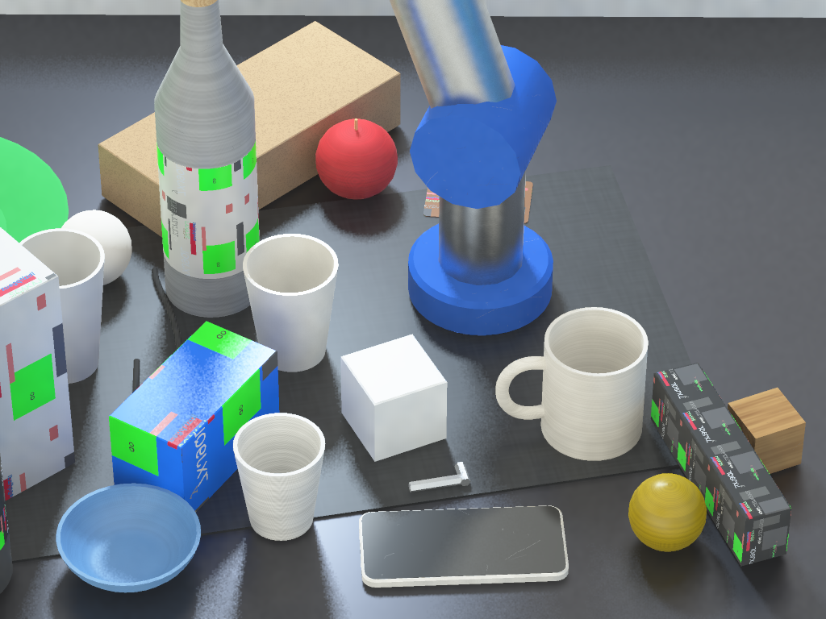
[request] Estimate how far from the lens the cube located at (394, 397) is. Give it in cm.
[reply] 241
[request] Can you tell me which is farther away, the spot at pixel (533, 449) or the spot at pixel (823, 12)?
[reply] spot at pixel (823, 12)
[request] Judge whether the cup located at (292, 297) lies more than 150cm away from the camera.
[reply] Yes
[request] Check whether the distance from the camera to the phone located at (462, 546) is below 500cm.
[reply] Yes
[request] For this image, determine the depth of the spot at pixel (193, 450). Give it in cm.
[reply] 236
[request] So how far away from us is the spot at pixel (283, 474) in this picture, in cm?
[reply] 233
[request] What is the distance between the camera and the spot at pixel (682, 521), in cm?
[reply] 234
